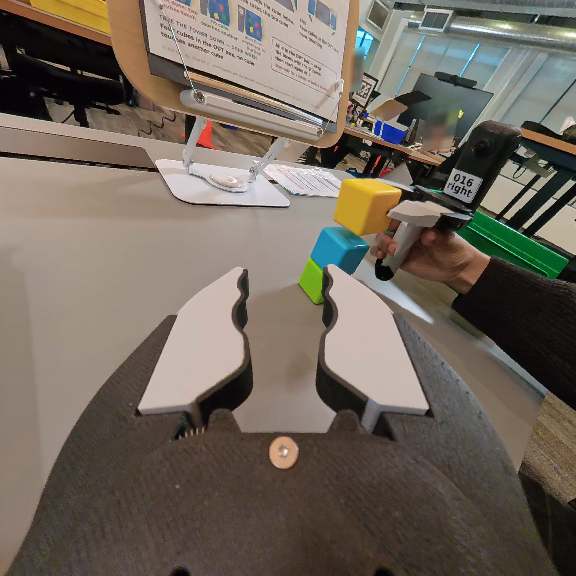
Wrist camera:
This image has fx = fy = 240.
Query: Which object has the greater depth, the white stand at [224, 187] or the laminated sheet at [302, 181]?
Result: It's the laminated sheet.
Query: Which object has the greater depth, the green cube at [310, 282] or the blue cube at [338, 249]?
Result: It's the green cube.
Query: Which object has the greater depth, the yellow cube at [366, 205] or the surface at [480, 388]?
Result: It's the surface at [480, 388].
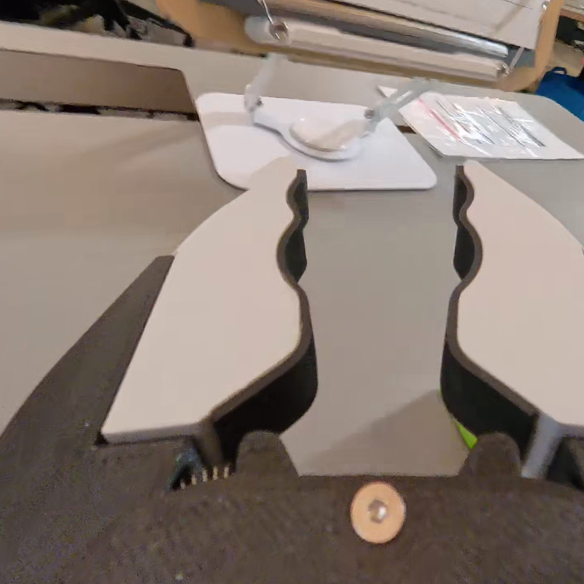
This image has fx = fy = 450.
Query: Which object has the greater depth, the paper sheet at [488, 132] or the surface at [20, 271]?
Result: It's the paper sheet at [488, 132].
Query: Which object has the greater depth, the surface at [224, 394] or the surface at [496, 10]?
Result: It's the surface at [496, 10].
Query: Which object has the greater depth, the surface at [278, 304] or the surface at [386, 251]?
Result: It's the surface at [386, 251].
